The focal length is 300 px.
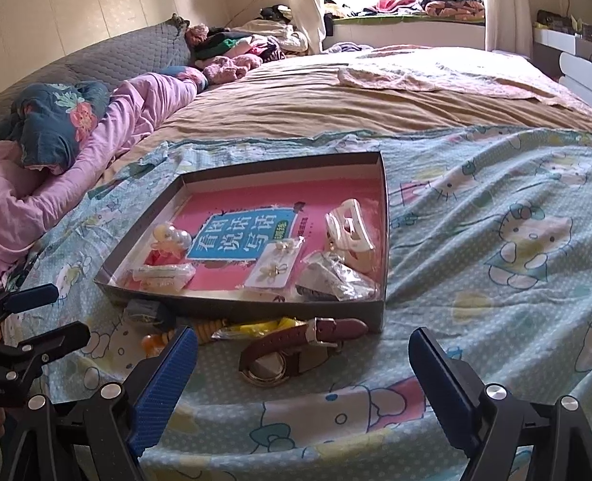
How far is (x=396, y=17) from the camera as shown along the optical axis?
199.3cm

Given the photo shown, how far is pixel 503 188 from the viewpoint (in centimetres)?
27.9

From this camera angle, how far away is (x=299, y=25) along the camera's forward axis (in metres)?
2.050

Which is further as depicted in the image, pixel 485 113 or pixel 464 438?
pixel 485 113

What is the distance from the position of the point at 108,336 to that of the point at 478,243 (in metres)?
0.385

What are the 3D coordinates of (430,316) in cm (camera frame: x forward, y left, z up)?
(20.5, -10.4, -5.8)

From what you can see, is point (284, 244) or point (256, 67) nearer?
point (284, 244)

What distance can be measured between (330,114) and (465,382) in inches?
24.72

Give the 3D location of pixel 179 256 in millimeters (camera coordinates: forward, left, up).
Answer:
(324, 136, -18)

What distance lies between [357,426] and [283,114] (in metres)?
0.688

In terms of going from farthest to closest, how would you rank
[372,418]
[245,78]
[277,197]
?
[245,78], [277,197], [372,418]

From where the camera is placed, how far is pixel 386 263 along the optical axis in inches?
8.17

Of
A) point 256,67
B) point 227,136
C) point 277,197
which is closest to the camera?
point 277,197

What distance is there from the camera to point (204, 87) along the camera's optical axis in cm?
140.0

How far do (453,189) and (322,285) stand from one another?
0.206m

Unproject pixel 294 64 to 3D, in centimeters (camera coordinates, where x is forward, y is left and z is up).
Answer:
(136.9, 1.3, 93.8)

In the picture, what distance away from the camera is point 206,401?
190 mm

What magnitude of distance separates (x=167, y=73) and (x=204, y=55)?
3.027 ft

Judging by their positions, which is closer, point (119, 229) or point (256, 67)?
point (119, 229)

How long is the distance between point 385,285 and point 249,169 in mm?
279

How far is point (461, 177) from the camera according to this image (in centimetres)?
30.8

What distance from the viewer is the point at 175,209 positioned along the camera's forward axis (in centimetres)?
41.7

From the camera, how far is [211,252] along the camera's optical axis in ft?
1.059
